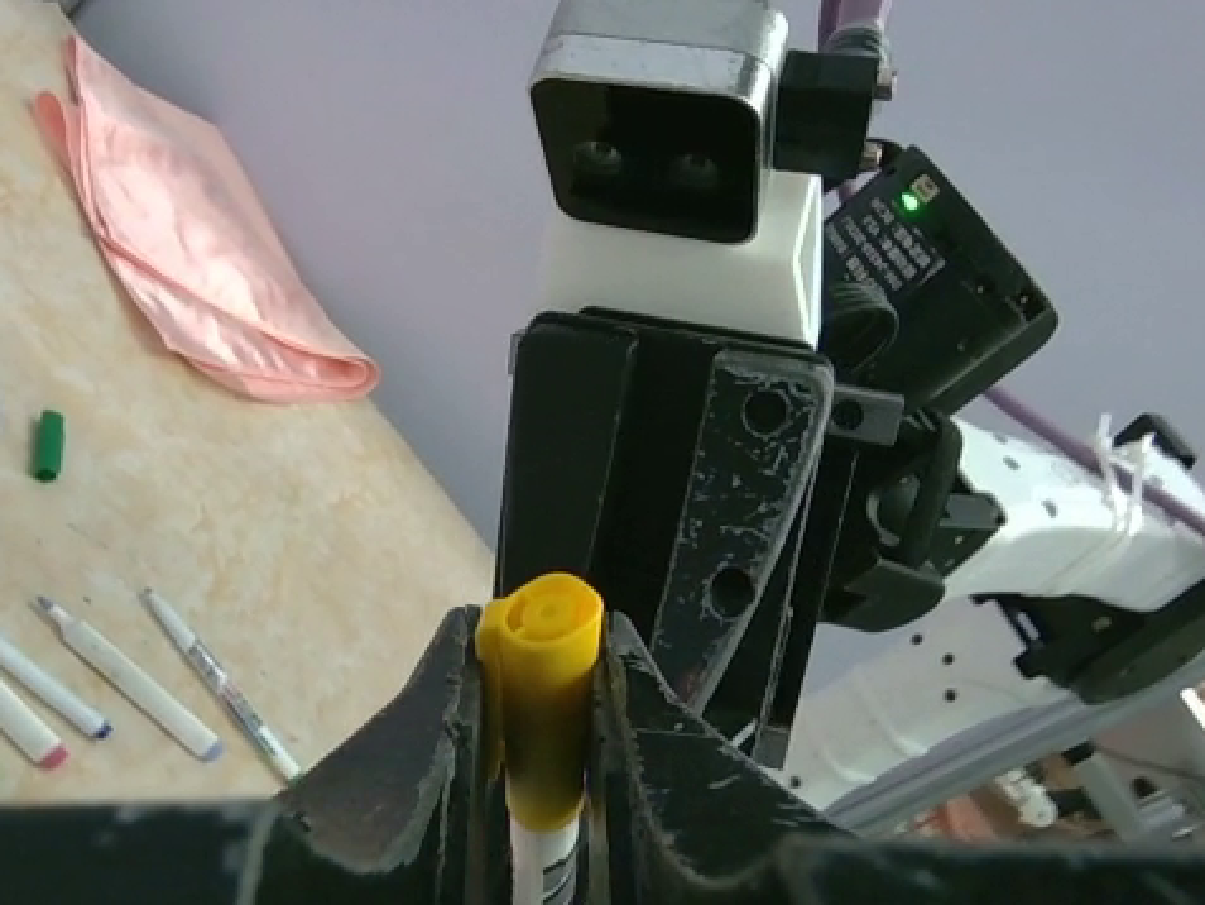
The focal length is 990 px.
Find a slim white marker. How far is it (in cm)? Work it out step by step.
Position in the image: (84, 643)
Endpoints: (36, 600), (216, 755)
Span in pixels = sqrt((216 - 36)^2 + (755 - 600)^2) = 238 px
Physical span ≈ 11.1 cm
Depth = focal length * physical span / span in pixels = 990 * 11.1 / 238 = 46.2 cm
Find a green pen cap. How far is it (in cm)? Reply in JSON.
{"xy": [51, 428], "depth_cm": 50.8}
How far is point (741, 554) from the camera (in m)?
0.18
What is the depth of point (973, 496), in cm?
34.5
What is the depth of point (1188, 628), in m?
0.45
